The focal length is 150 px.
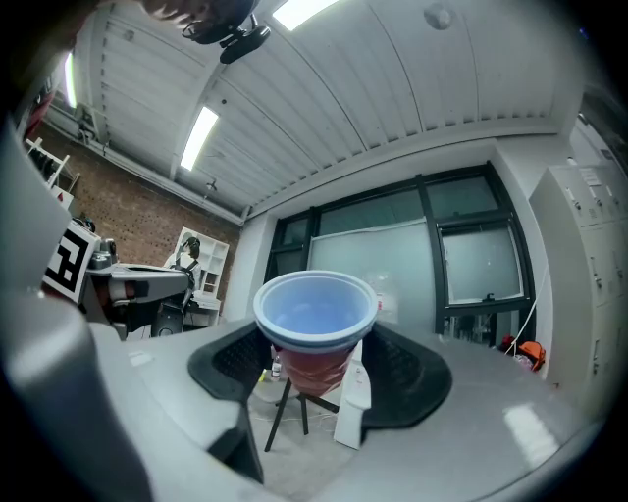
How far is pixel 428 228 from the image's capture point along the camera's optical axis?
1.287 metres

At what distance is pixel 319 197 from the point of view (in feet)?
7.402

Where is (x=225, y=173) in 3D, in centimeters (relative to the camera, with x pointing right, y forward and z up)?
(-160.7, 218.2, 132.0)

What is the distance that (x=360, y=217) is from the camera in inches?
80.06

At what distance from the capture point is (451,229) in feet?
3.829

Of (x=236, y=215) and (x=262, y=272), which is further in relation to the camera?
(x=236, y=215)

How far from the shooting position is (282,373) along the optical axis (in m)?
0.931

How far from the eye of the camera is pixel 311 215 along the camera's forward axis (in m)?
2.432

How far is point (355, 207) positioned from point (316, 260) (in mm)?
987

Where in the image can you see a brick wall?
[129, 211]

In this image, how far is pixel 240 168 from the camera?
208.9 cm

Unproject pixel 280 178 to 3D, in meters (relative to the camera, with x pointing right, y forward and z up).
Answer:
(-0.617, 2.309, 1.166)

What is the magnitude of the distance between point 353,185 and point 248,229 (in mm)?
2480

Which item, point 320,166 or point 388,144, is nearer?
point 388,144

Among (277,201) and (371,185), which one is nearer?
(371,185)

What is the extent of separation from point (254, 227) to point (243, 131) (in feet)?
6.339

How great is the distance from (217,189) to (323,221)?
7.620 feet

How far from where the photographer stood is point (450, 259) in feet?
3.698
